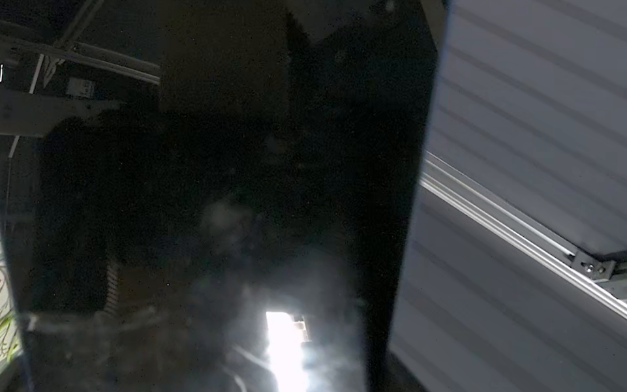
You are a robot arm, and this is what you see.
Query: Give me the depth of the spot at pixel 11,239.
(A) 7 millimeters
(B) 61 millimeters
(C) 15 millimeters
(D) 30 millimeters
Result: (B) 61 millimeters
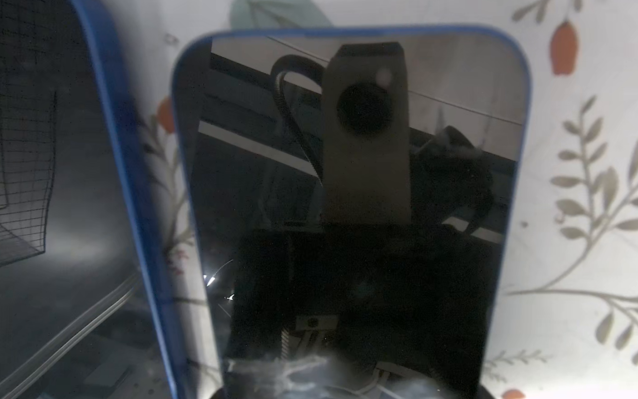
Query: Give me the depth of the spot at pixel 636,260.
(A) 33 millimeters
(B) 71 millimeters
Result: (B) 71 millimeters
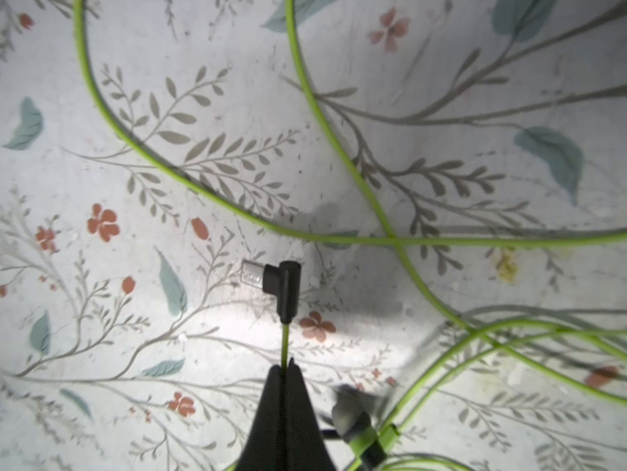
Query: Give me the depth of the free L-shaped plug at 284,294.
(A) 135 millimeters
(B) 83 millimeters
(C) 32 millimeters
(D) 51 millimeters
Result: (B) 83 millimeters
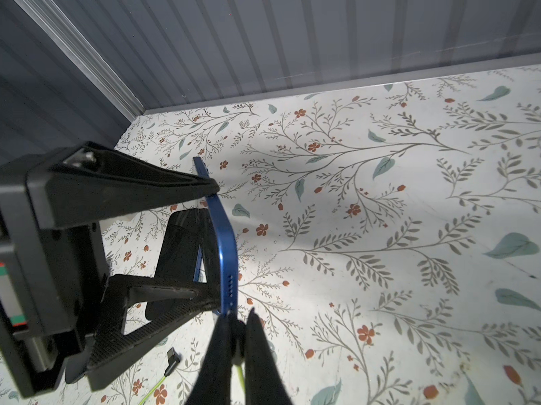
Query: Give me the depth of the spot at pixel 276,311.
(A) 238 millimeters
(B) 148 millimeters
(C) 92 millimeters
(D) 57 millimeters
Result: (A) 238 millimeters
